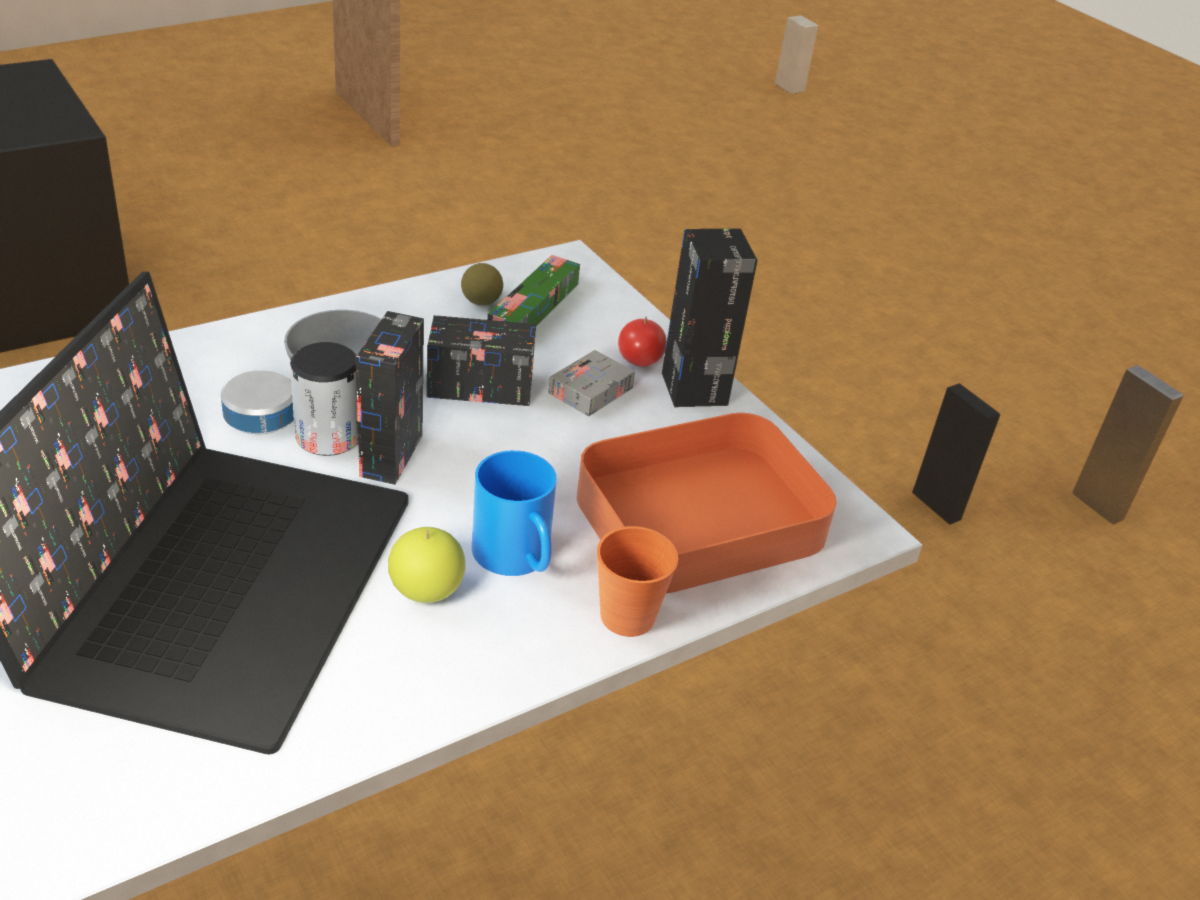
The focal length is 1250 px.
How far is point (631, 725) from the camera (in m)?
2.285
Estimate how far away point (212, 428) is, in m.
1.427
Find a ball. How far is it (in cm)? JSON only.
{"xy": [482, 284], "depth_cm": 164.5}
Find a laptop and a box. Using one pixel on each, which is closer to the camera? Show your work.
Laptop: at (167, 547), depth ≈ 125.5 cm
Box: at (480, 360), depth ≈ 147.7 cm
Comparison: 125.5 < 147.7
Closer: laptop
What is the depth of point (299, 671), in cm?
114.9
